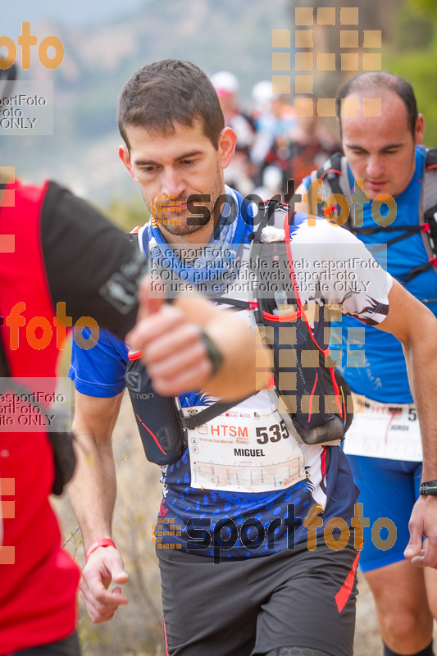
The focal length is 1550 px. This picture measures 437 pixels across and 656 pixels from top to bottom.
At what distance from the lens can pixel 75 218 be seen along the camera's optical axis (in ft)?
9.43

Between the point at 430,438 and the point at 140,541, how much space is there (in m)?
4.99

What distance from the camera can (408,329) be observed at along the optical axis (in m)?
5.27

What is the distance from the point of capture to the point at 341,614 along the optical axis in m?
4.52

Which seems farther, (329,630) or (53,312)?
(329,630)

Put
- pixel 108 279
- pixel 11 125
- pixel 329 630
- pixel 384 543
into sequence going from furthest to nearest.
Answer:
pixel 384 543
pixel 11 125
pixel 329 630
pixel 108 279

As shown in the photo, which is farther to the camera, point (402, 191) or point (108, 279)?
point (402, 191)

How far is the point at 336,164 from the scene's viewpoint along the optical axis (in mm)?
7516

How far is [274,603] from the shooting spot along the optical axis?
4555mm

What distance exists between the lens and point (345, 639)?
4.46m

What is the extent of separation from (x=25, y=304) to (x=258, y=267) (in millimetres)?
1749

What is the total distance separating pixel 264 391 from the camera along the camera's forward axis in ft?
15.6

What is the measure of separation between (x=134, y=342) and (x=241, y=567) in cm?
237

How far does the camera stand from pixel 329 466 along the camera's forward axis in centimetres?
505

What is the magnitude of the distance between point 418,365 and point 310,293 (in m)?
0.69

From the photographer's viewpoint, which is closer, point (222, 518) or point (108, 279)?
point (108, 279)

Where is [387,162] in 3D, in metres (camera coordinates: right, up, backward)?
(0.78, 0.77, -7.21)

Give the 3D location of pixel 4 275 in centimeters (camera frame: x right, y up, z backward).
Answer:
(-40, 10, -287)

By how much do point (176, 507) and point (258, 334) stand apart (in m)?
0.79

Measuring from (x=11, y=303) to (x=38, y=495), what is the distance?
20.4 inches

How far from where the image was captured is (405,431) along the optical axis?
22.5ft

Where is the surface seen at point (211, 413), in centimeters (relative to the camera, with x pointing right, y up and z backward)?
(-2, -26, -480)

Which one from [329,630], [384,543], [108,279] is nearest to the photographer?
[108,279]
